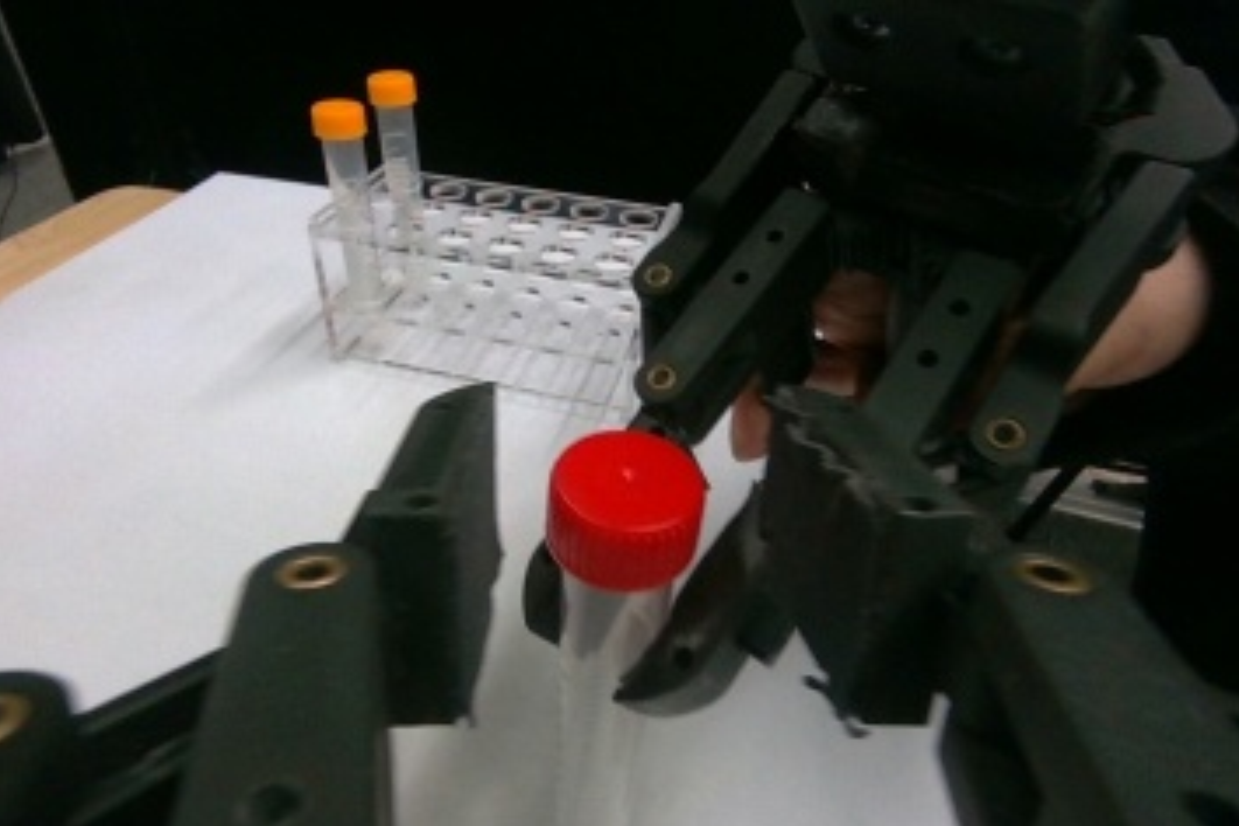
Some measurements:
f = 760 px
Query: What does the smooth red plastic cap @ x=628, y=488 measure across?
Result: 2 centimeters
